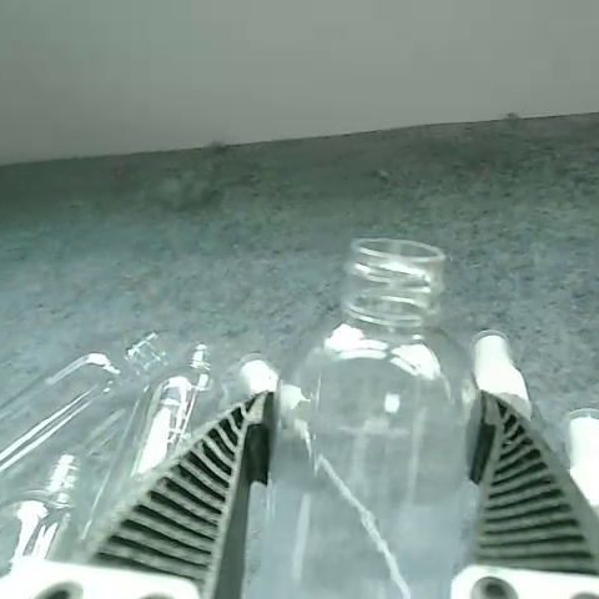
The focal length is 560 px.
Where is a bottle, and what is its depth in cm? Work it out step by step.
Pixel: (368, 489)
Edges: (276, 412), (463, 436)
Size in pixels = √((463 − 276)² + (436 − 412)²) = 189 px
Physical size ≈ 3.7 cm
Distance from the camera = focal length × physical size ÷ size in pixels = 560 × 3.7 ÷ 189 = 11.0 cm
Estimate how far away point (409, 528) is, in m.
0.106
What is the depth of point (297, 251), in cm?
35.1
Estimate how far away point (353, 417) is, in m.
0.103
